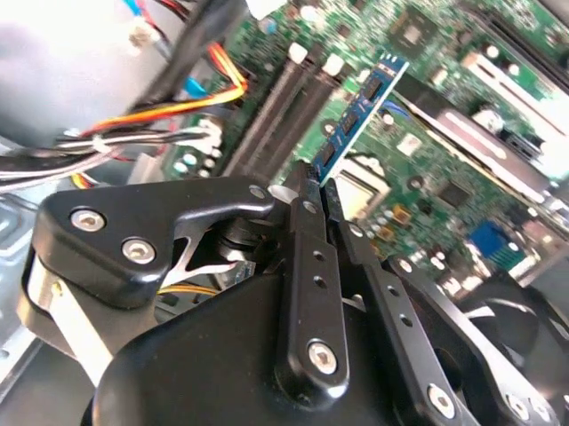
Tell me how far into the scene point x=192, y=256 sits, measured from the camera. I need it in centimeters.
Answer: approximately 11.4 cm
Need depth of point x=444, y=395 from the camera. I need it in centimeters.
Answer: approximately 6.8 cm
Is it more than 10 cm from the camera to point x=481, y=97? Yes or no?
Answer: yes
What depth would a depth sensor at the camera report for point x=352, y=193 in centimeters?
Answer: approximately 25.2 cm
Report the depth value at point x=271, y=335. I need it in centimeters.
Answer: approximately 7.4 cm
